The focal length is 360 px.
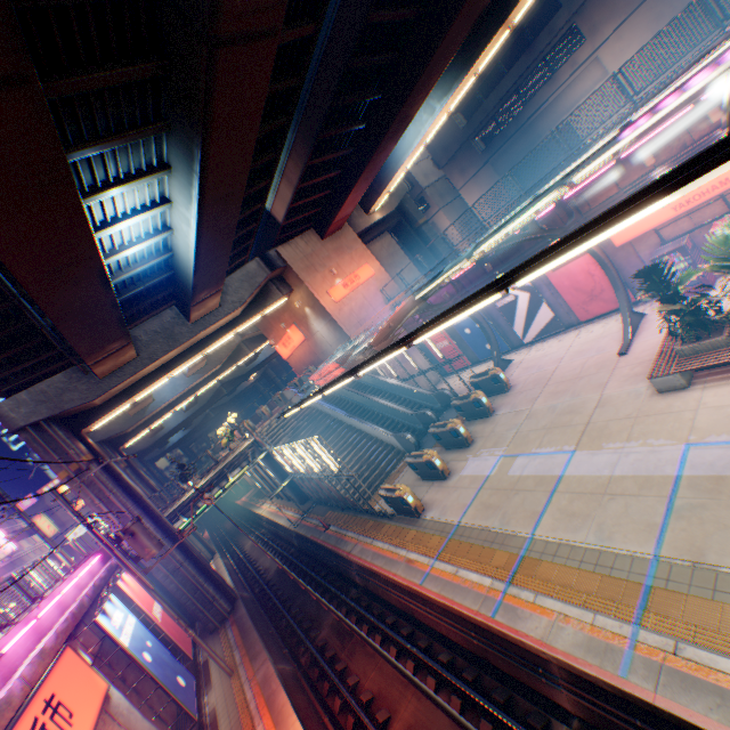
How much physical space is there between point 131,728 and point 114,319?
1321 centimetres

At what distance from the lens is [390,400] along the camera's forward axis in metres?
25.2

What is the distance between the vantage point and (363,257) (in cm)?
2831

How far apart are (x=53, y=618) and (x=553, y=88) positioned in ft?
144

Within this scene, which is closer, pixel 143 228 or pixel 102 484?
pixel 143 228

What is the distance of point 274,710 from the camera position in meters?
11.2

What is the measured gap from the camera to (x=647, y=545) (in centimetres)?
757

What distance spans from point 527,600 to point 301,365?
93.3 ft

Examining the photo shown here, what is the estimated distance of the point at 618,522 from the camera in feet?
27.6

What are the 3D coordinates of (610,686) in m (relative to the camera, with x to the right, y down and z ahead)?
(4.21, 5.50, 6.25)

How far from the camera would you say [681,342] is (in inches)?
425

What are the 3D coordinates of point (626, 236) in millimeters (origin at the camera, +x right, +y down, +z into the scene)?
(10707, -5249, 14930)

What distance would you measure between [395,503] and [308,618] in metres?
6.79

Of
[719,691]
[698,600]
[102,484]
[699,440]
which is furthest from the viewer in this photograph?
[102,484]

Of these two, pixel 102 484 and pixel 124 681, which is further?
pixel 102 484

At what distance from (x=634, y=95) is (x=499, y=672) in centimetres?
1873

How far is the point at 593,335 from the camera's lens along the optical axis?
16953mm

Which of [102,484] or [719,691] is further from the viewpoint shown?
[102,484]

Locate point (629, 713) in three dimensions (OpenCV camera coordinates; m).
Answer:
(4.49, 5.93, 6.21)

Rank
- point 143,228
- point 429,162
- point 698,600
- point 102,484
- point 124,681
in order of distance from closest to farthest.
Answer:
point 698,600
point 124,681
point 143,228
point 102,484
point 429,162

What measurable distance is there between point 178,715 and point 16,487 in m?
88.5

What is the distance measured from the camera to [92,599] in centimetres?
1266

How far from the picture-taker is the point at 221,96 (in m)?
9.11
